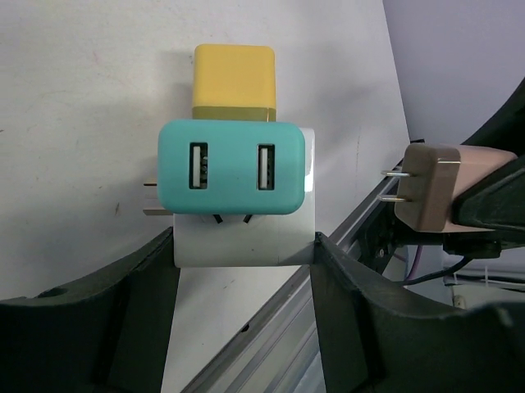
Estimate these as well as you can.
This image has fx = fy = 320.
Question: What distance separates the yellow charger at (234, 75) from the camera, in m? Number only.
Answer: 0.155

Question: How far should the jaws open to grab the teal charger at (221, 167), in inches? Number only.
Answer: 1.0

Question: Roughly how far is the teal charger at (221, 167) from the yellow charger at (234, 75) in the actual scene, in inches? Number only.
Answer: 3.3

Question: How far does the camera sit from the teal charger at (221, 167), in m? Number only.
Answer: 0.088

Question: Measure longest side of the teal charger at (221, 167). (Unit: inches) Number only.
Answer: 1.6

